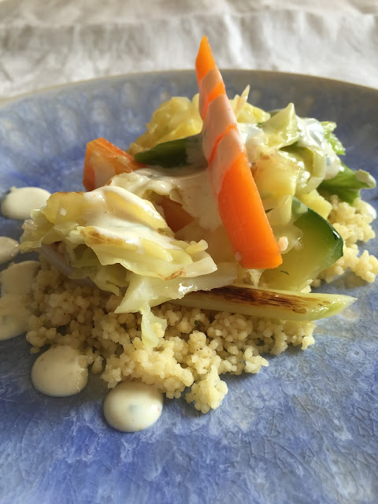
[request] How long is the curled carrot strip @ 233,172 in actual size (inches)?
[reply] approximately 3.2 inches
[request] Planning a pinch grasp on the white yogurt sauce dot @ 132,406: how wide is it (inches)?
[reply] approximately 0.8 inches
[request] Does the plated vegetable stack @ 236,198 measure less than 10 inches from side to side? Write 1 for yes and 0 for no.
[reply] 1
